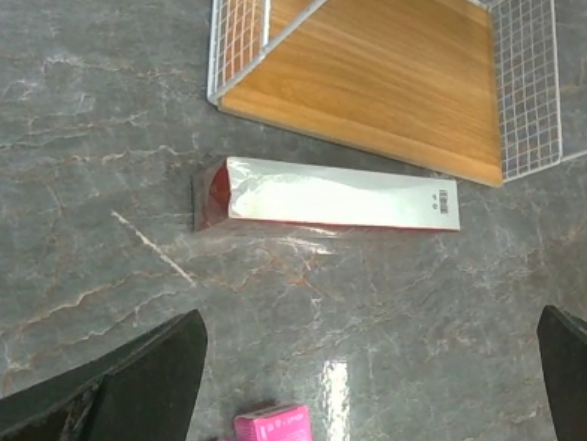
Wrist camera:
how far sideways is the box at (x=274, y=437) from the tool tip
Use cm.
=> 6.2 centimeters left.
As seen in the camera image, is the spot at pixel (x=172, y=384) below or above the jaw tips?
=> Below.
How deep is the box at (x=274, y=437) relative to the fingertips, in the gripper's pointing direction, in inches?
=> 2.4 inches.
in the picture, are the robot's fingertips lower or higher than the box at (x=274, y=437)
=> Higher.
